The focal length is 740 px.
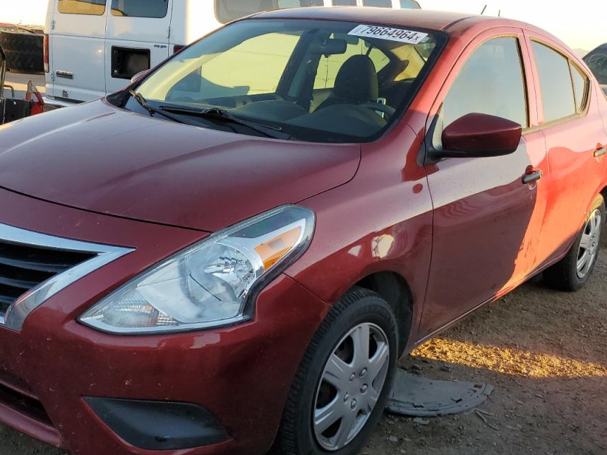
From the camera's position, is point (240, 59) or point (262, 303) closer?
point (262, 303)

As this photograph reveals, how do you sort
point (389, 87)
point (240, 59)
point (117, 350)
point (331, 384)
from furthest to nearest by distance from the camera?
1. point (240, 59)
2. point (389, 87)
3. point (331, 384)
4. point (117, 350)

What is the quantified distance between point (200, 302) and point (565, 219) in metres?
2.75

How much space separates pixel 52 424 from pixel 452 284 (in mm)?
1728

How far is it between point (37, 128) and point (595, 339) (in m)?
3.24

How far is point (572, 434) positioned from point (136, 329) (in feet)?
6.84

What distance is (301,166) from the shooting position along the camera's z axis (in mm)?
2553

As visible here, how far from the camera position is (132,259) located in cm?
209

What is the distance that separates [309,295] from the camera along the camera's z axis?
2.29 meters

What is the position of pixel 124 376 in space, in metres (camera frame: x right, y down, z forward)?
(-0.51, 0.42, 2.06)

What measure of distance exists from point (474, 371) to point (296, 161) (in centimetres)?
172

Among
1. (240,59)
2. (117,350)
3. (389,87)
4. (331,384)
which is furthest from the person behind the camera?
(240,59)

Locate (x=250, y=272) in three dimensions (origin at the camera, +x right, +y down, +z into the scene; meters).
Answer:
(-0.16, 0.13, 2.18)

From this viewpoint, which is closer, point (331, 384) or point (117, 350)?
point (117, 350)

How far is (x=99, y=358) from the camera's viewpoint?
205 cm

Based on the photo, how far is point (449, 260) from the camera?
3040 mm

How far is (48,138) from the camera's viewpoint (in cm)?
281

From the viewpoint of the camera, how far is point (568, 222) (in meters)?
4.31

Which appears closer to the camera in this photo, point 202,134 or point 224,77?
point 202,134

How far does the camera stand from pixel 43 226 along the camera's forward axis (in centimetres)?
220

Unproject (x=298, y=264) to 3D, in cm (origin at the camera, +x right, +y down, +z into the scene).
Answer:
(-2, 11, 227)

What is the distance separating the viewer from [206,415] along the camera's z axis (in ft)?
7.09

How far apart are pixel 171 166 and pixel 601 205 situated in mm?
3460
